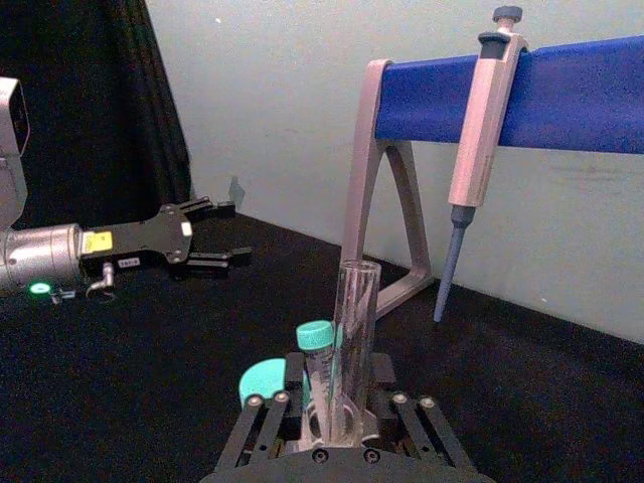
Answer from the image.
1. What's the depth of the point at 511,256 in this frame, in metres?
0.45
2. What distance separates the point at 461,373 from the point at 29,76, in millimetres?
923
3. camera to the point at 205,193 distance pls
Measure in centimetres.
97
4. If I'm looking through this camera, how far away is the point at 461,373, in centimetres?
36
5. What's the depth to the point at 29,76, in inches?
30
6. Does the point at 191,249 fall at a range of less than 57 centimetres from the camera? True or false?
true
